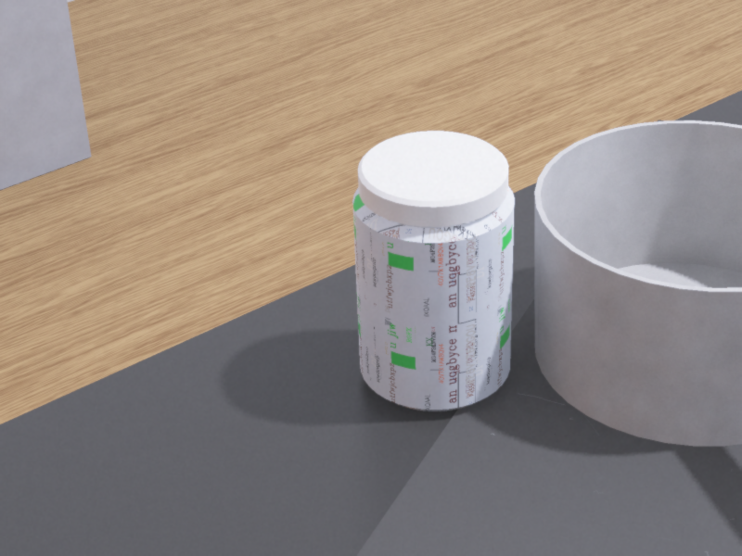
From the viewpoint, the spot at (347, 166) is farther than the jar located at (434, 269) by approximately 6.2 ft.
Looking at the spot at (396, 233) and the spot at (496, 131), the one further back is the spot at (496, 131).
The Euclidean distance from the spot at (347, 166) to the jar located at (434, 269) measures 6.2 ft.
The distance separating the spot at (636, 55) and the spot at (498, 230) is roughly 7.5 ft.
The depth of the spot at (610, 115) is 8.9 ft.
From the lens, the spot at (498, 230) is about 2.4 ft away.
